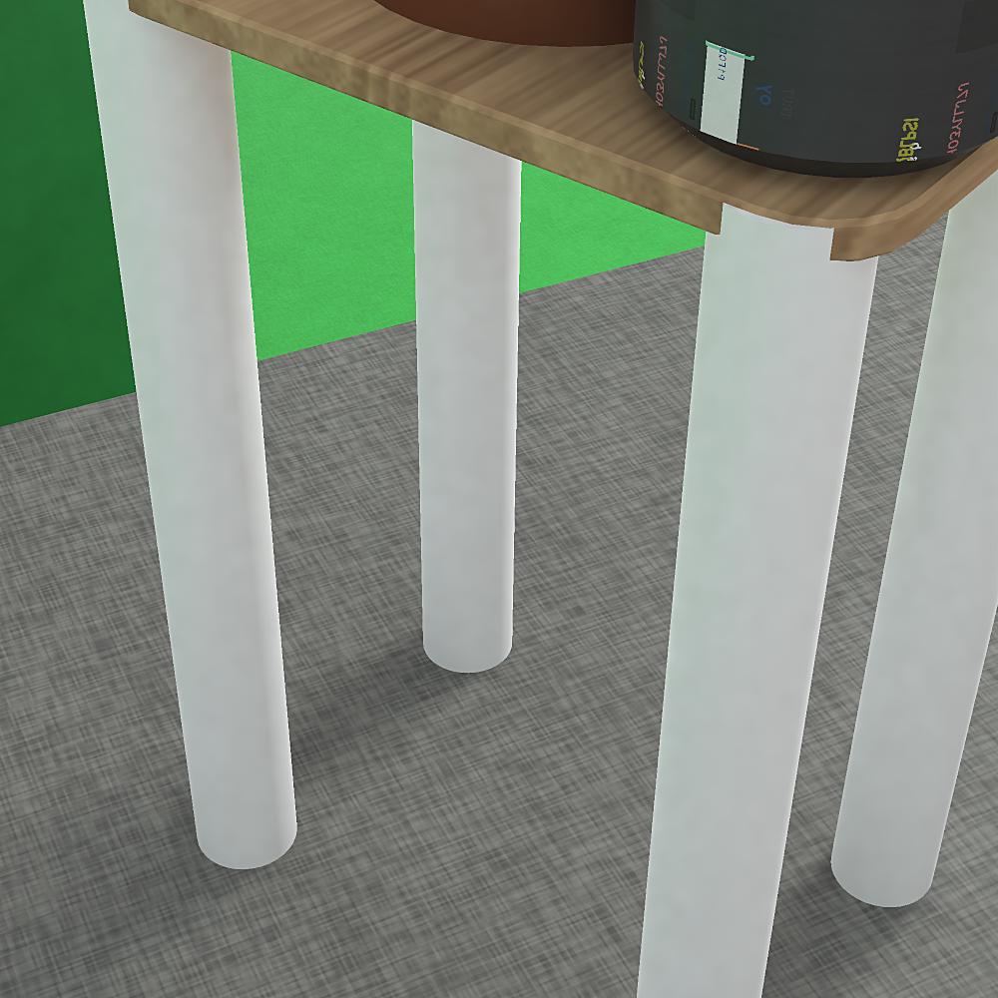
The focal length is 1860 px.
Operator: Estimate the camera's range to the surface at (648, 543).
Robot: roughly 25.6 in
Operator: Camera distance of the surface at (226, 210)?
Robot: roughly 16.1 in
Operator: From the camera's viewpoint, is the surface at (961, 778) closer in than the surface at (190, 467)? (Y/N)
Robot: N
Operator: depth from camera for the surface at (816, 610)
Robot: roughly 14.0 in
